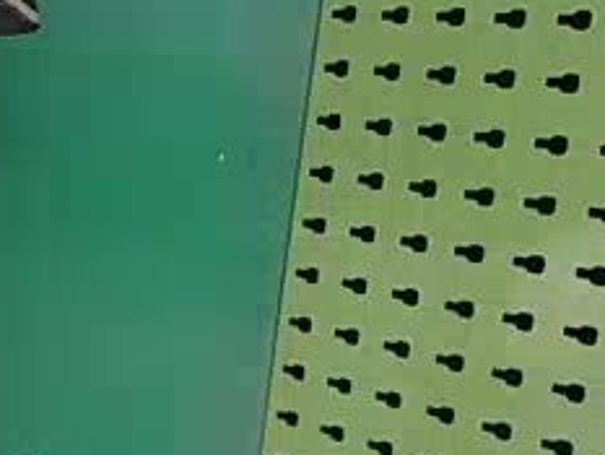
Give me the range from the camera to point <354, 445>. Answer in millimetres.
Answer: 571 millimetres from the camera.
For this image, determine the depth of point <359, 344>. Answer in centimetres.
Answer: 56.4 centimetres from the camera.
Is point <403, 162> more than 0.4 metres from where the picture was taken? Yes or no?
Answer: yes
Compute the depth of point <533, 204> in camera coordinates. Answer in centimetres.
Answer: It's roughly 50.0 centimetres from the lens.
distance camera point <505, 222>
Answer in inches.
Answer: 19.7 inches.
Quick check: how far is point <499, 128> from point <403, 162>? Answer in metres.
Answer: That's roughly 0.092 metres.
